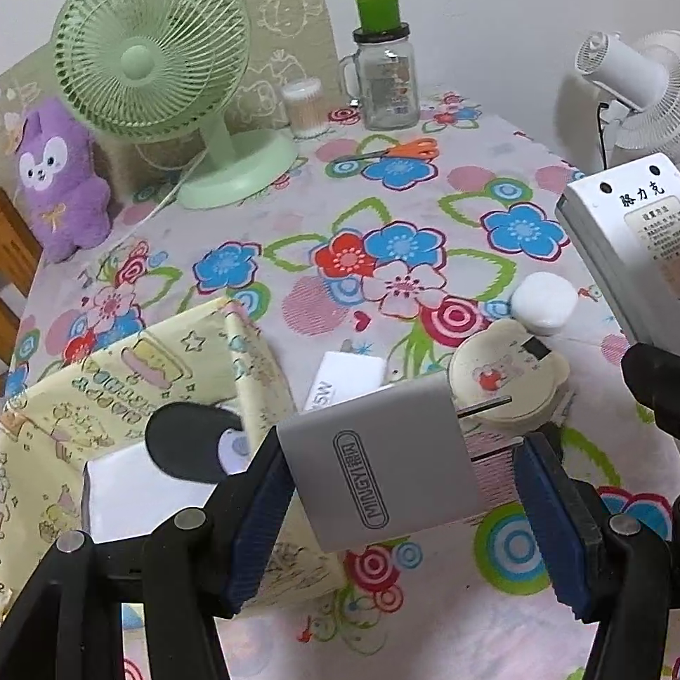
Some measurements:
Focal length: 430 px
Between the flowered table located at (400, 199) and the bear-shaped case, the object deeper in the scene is the flowered table.
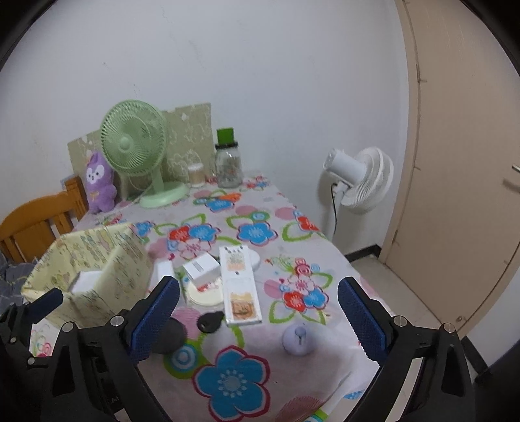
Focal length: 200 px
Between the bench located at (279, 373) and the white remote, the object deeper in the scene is the white remote.
